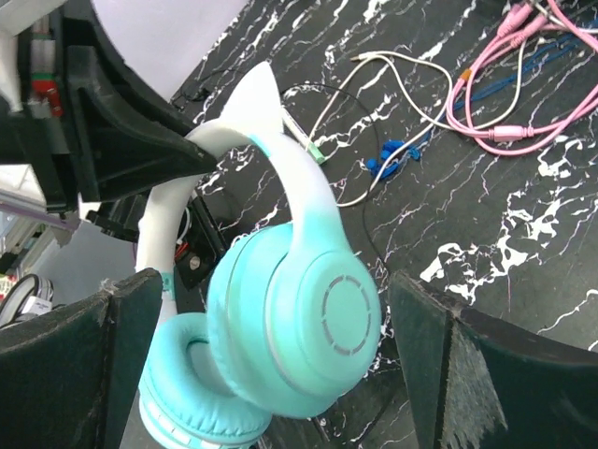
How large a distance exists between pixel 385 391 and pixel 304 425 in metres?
0.098

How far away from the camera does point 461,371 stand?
0.088 metres

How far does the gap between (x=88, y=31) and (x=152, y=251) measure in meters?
0.151

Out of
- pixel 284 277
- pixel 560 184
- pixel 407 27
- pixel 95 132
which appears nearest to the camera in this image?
pixel 284 277

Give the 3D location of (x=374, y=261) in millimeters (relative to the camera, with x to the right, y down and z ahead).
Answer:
(78, 38, 420)

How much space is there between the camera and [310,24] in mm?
590

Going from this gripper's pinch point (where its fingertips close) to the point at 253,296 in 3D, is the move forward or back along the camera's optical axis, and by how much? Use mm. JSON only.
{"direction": "forward", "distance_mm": 22}

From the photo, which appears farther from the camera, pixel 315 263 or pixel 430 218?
pixel 430 218

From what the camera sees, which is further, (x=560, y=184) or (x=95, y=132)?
(x=560, y=184)

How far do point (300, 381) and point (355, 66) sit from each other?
17.52 inches

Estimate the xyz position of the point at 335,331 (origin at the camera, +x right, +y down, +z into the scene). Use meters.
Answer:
(0.015, 0.045, 0.169)

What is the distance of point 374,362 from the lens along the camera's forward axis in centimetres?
38.7

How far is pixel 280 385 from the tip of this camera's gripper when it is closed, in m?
0.052

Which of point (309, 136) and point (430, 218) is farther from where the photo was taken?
point (309, 136)

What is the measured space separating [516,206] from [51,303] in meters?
0.812

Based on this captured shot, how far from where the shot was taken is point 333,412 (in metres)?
0.395

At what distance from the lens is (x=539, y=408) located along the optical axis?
61mm

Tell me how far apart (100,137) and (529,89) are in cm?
37.3

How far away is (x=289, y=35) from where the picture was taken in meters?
0.611

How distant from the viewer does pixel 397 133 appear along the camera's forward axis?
450 millimetres

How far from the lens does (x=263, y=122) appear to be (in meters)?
0.220

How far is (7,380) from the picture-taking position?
0.219 feet

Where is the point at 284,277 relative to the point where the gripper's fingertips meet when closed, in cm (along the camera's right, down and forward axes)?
(0.4, 0.3, 1.9)

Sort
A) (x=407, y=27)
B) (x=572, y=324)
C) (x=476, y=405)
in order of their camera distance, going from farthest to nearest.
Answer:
(x=407, y=27) → (x=572, y=324) → (x=476, y=405)

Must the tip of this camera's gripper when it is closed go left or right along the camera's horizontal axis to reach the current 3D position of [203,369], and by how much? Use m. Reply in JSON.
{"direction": "left", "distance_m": 0.046}

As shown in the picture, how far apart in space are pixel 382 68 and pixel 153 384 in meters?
0.425

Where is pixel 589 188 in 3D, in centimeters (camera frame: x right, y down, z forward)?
(23.6, -2.9, 33.0)
